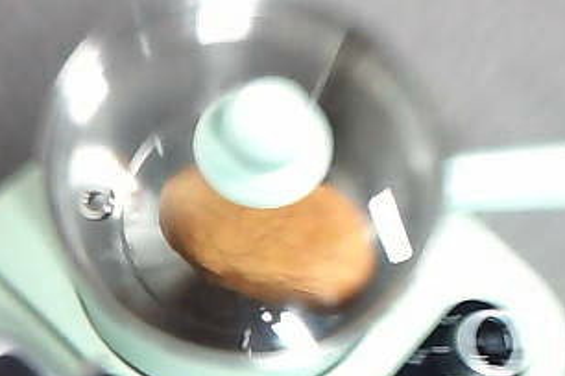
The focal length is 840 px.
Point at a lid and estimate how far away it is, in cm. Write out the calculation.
Position in the image: (242, 157)
Edges: (86, 38), (366, 317)
Size in pixels = sqrt((366 - 86)**2 + (317 - 38)**2) = 395 px
Real size ~ 14.8 cm
Depth = focal length * real size / size in pixels = 840 * 14.8 / 395 = 31.5 cm
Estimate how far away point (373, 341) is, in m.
0.400
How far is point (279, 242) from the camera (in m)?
0.319
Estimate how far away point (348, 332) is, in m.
0.311
